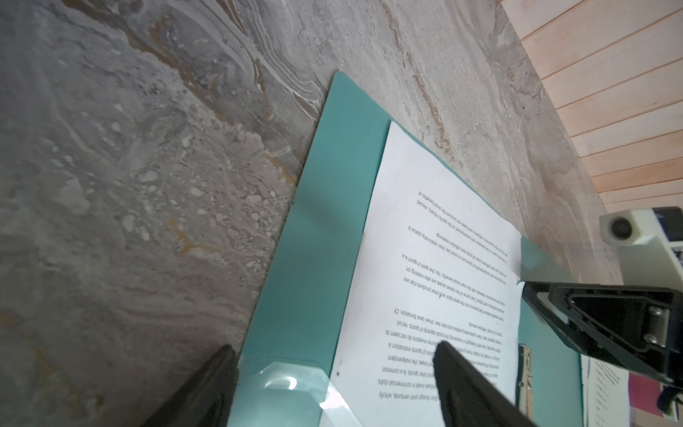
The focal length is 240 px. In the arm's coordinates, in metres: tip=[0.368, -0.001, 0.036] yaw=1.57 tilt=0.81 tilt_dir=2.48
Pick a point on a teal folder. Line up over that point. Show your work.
Teal folder: at (295, 326)
Where the gripper would land: (302, 340)
Offset right in the picture ≈ -0.004 m
Offset up in the picture ≈ 0.006 m
Picture right, in the arm's axes = (cos(yaw), sin(yaw)) = (cos(1.57), sin(1.57)) = (0.001, 1.000)
Picture up, in the arm's axes = (-sin(yaw), cos(yaw)) = (-1.000, 0.001)
Move = offset right × picture right + offset up × picture up = -0.004 × (0.001, 1.000) + 0.006 × (-1.000, 0.001) = (-0.006, -0.004) m
New position = tip + move = (0.368, -0.001) + (-0.006, -0.004) = (0.362, -0.005) m
Length of the move = √((-0.006)² + (-0.004)²) = 0.007 m
Lined up before the move (within 0.02 m)? 0.007 < 0.02, so yes
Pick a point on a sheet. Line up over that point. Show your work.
Sheet: at (435, 283)
Where the gripper would land: (302, 340)
Offset right in the picture ≈ 0.105 m
Offset up in the picture ≈ 0.019 m
Picture right, in the arm's axes = (cos(yaw), sin(yaw)) = (cos(1.57), sin(1.57)) = (0.001, 1.000)
Picture up, in the arm's axes = (-sin(yaw), cos(yaw)) = (-1.000, 0.001)
Move = offset right × picture right + offset up × picture up = 0.105 × (0.001, 1.000) + 0.019 × (-1.000, 0.001) = (-0.019, 0.105) m
New position = tip + move = (0.368, -0.001) + (-0.019, 0.105) = (0.349, 0.104) m
Length of the move = √((-0.019)² + 0.105²) = 0.107 m
Lined up before the move (within 0.02 m)? 0.107 ≥ 0.02, so no
